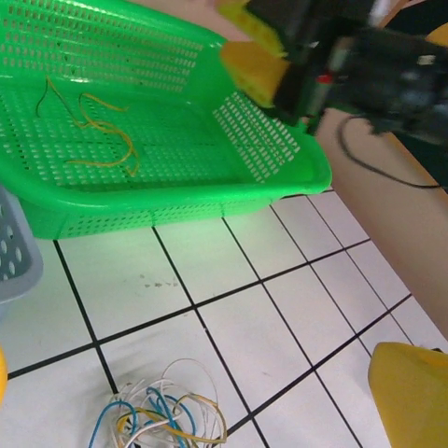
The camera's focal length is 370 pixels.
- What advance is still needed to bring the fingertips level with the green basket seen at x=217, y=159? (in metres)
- Approx. 0.405 metres.
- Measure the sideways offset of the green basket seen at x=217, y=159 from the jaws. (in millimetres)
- Probably 43 millimetres right.
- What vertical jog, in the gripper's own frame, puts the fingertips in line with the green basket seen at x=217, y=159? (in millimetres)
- It's 65 millimetres down.
